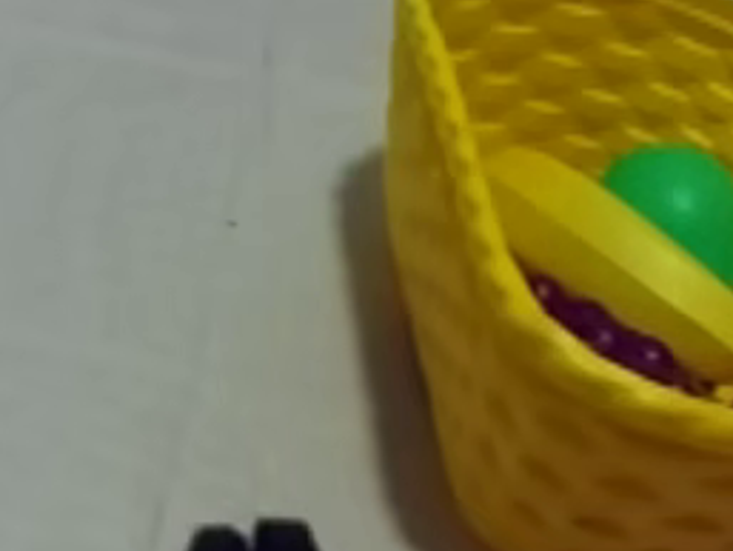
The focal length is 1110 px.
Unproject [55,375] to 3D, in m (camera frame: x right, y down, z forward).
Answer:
(-0.095, 0.031, 0.331)

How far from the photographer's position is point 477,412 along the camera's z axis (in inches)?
11.27

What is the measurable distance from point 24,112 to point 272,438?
0.17m

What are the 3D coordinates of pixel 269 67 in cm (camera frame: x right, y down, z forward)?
(-4.2, -9.1, 47.6)

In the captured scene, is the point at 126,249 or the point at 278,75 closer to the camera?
the point at 126,249

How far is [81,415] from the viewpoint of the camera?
12.71 inches

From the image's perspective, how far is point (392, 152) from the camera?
35.9cm

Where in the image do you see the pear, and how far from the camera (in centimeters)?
(683, 204), 38.6 centimeters

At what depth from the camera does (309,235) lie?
0.41m

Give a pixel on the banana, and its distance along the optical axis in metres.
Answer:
[631, 258], 0.353 metres

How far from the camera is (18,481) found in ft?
0.99

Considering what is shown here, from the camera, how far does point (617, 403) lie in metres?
0.24

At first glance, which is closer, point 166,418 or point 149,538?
point 149,538

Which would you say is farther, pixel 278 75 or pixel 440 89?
pixel 278 75

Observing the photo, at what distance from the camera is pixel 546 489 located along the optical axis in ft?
0.92

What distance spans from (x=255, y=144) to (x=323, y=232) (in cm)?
5.3

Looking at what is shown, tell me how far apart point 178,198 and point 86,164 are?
0.04 metres

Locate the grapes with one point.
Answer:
(603, 326)

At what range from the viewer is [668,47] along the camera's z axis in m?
0.42

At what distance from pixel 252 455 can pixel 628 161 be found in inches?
7.01
